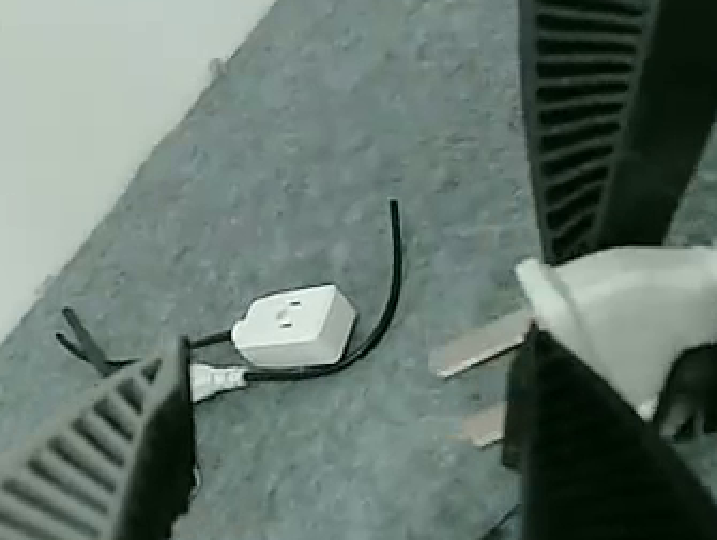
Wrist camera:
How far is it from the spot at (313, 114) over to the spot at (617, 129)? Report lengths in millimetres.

roughly 435 mm

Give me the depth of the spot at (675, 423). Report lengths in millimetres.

roughly 130 mm

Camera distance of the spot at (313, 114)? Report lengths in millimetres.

roughly 553 mm

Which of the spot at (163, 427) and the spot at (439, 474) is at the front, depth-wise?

the spot at (163, 427)

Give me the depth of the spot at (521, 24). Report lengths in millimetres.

roughly 131 mm

